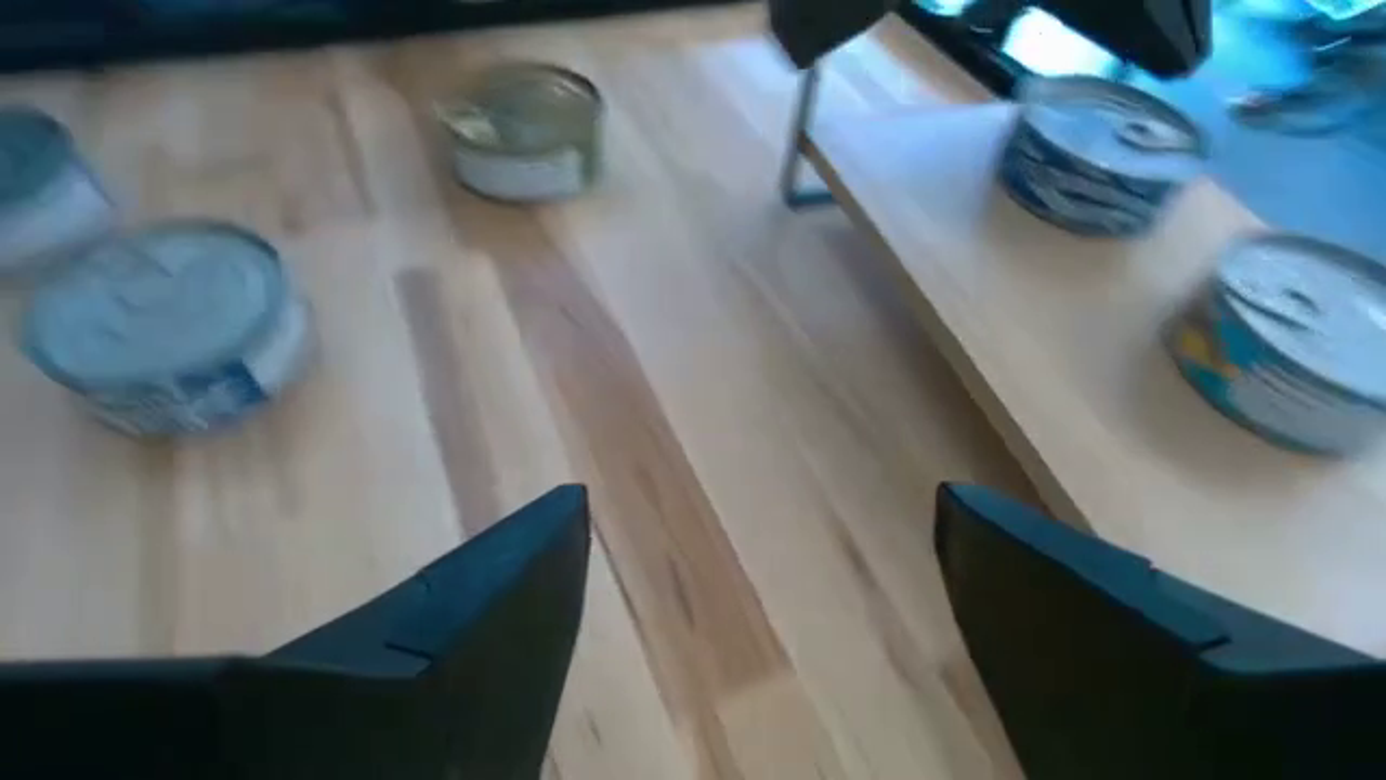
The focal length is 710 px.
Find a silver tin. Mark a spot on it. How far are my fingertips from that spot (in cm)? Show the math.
Where the fingertips would meet: at (774, 511), depth ≈ 10.9 cm
Silver tin: at (522, 118), depth ≈ 35.9 cm
Ahead = object depth − fingertip depth = 35.9 − 10.9 = 25.0 cm
Right of the fingertips ≈ -10.4 cm
Down from the fingertips ≈ -15.8 cm
Total distance = √(ahead² + right² + down²) = √(25.0² + (-10.4)² + (-15.8)²) = 31.3 cm
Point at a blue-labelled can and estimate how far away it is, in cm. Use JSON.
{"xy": [1278, 334], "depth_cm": 24.1}
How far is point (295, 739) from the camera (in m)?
0.04
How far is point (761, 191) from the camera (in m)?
0.39
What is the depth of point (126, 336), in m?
0.25
